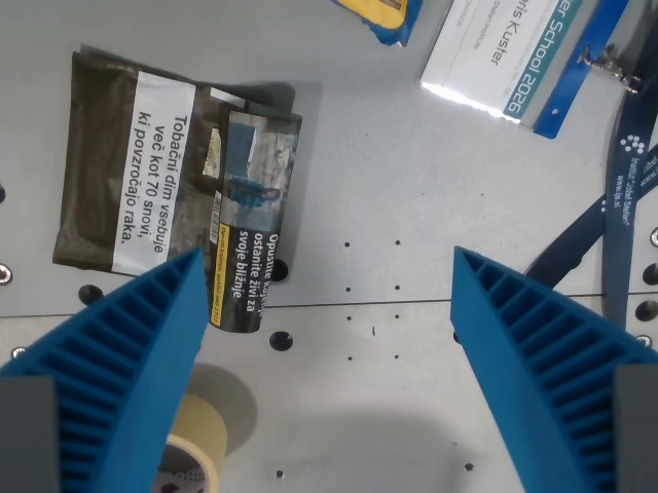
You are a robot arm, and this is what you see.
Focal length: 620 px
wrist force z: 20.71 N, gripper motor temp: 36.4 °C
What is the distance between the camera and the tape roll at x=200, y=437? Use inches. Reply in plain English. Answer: Maybe 17.7 inches.
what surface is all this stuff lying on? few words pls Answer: grey metal panels with holes
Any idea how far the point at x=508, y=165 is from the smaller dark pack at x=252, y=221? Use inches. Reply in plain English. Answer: roughly 6.9 inches
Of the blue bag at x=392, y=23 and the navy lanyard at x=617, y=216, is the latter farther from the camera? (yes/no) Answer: yes
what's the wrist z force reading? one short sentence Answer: The wrist z force reads 20.71 N.
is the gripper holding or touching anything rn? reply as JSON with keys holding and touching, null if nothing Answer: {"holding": null, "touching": null}
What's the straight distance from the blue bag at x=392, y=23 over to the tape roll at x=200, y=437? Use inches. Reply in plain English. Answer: 12.1 inches
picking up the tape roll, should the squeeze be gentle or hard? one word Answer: Gentle
